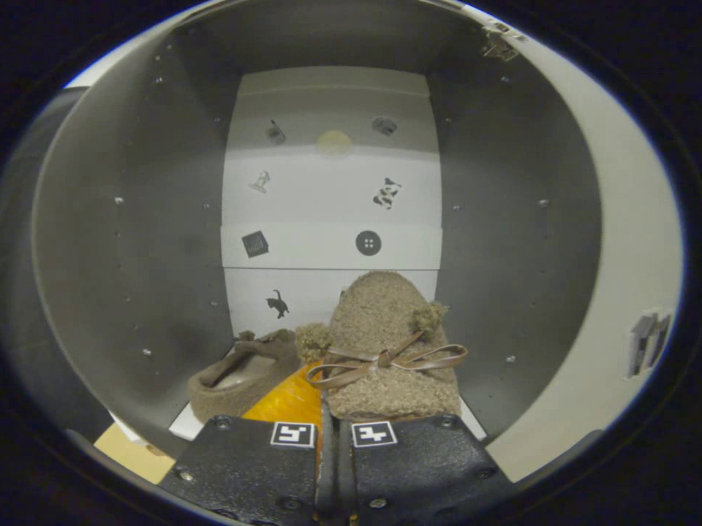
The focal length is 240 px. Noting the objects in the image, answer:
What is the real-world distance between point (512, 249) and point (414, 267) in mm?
169

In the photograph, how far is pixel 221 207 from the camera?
12.29 inches

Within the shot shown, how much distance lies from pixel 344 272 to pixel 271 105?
0.346m

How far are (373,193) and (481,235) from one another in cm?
16.6

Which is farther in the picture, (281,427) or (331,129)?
(331,129)

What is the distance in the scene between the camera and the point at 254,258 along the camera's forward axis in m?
0.327

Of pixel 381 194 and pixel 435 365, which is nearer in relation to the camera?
pixel 435 365

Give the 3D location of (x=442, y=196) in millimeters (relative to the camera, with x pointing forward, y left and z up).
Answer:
(336, -146, 120)

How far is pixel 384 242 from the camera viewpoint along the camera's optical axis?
33.9cm

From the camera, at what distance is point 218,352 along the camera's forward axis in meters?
0.288

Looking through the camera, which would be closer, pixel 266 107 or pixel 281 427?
pixel 281 427

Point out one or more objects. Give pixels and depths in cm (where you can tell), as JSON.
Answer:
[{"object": "fuzzy slipper", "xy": [386, 351]}, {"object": "metal hinge", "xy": [498, 44]}, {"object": "shoe cabinet", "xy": [148, 241], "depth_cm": 16.7}]

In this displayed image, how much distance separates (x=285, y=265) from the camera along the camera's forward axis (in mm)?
332

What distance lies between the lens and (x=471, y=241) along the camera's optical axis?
27.0 cm

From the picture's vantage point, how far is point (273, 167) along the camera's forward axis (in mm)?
310

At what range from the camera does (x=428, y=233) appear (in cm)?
34.3

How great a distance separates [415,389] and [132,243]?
250mm

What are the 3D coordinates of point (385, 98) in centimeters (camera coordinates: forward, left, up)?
(30.3, -6.7, 32.3)
